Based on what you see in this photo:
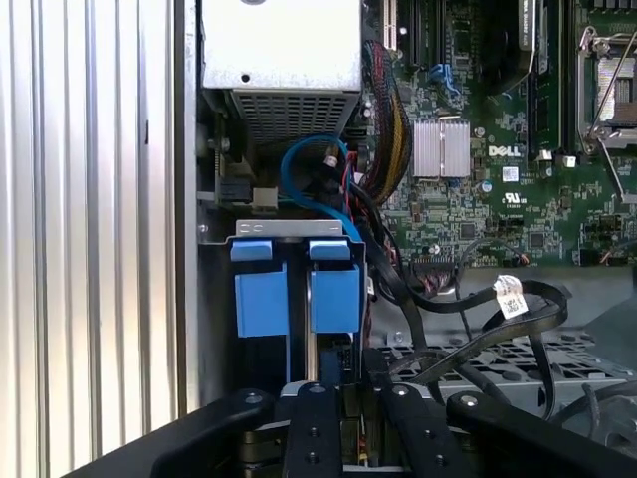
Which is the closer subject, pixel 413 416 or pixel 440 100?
pixel 413 416

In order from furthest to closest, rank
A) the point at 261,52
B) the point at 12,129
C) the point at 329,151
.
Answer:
the point at 12,129
the point at 329,151
the point at 261,52

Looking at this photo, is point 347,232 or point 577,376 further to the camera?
point 577,376

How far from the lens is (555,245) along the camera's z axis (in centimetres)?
31.5

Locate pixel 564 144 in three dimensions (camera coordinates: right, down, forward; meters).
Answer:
(0.190, -0.076, 0.301)

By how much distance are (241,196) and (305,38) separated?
0.231ft

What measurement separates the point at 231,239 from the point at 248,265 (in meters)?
0.013

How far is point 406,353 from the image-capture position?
297 millimetres

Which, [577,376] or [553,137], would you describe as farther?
[553,137]

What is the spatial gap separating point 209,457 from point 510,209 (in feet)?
0.955

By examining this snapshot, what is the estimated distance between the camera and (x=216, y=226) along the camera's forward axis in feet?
0.566

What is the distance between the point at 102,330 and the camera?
312mm

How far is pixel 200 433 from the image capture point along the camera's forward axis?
0.091 metres

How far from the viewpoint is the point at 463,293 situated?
0.322m

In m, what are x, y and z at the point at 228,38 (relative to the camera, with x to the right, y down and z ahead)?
(-0.035, -0.079, 0.151)

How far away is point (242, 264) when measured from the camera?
163 mm

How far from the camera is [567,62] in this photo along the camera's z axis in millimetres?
301

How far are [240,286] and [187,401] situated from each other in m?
0.048

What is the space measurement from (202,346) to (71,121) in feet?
0.812

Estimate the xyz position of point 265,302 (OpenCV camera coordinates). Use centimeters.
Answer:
(-2.2, 2.4, 16.3)

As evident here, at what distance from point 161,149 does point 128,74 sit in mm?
65

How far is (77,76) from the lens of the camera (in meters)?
0.308

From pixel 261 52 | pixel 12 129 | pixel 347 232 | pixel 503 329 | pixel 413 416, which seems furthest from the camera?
pixel 12 129
